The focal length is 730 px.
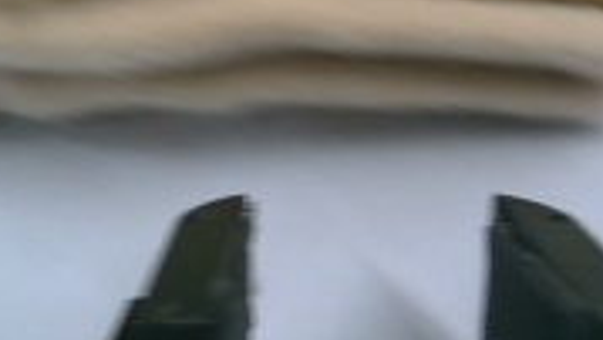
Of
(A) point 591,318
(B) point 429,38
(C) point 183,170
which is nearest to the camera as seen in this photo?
(A) point 591,318

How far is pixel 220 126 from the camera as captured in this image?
16.2cm

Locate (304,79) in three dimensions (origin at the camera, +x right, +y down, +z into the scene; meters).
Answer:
(0.001, -0.017, 0.144)

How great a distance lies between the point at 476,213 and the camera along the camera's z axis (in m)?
0.14

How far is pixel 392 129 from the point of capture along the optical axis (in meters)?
0.16

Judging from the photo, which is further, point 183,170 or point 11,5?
point 183,170

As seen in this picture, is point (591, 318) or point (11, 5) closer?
point (591, 318)

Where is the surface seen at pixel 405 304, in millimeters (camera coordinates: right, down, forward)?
(19, 25, 135)

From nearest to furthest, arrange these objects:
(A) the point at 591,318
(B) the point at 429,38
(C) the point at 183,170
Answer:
(A) the point at 591,318 < (B) the point at 429,38 < (C) the point at 183,170

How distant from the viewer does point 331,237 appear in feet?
0.47

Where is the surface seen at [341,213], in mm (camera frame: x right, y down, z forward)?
(8, 9, 147)

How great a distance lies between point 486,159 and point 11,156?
0.336 ft

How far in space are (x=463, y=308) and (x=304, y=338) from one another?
0.03 m

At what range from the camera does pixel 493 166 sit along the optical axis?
0.15 metres

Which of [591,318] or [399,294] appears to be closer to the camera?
[591,318]

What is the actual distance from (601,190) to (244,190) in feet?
0.24

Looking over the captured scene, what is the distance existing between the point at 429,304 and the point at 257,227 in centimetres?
3.7

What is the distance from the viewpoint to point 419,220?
145 millimetres

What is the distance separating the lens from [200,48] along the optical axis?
0.442ft

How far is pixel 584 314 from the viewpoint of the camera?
69mm

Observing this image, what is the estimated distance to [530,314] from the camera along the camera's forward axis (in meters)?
0.08

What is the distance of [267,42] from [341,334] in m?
0.06
